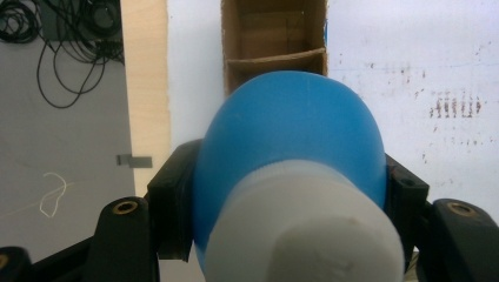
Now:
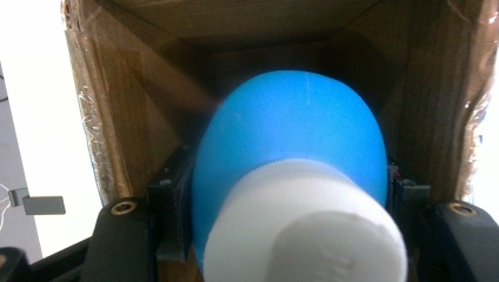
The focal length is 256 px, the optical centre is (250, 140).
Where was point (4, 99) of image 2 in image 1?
[125, 98]
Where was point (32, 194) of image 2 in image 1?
[133, 154]
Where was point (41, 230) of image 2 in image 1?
[136, 178]
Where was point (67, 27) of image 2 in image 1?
[223, 71]
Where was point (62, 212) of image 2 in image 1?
[151, 166]
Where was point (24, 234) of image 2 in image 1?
[125, 181]
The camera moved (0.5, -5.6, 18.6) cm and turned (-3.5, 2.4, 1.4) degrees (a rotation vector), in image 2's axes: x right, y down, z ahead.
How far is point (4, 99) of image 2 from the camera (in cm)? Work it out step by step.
Same point in image 1: (125, 98)
Lens distortion: small
With the camera's turn undone = (125, 98) rotated by (3.5, -2.4, -1.4) degrees = (109, 84)
Disparity in x = 109 - 4 = 105 px
Pixels from centre = 109 - 250 = -141 px
Depth = (focal length * move right - pixels from centre * move ahead) / disparity = (256 * 0.5 - (-141) * 18.6) / 105 = (128 - (-2622.6)) / 105 = 2750.6 / 105 = 26.2 cm
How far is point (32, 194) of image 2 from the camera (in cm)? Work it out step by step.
Same point in image 1: (133, 154)
Lens distortion: small
With the camera's turn undone = (133, 154) rotated by (3.5, -2.4, -1.4) degrees = (120, 142)
Disparity in x = 120 - 32 = 88 px
Pixels from centre = 120 - 250 = -130 px
Depth = (focal length * move right - pixels from centre * move ahead) / disparity = (256 * 0.5 - (-130) * 18.6) / 88 = (128 - (-2418)) / 88 = 2546 / 88 = 28.9 cm
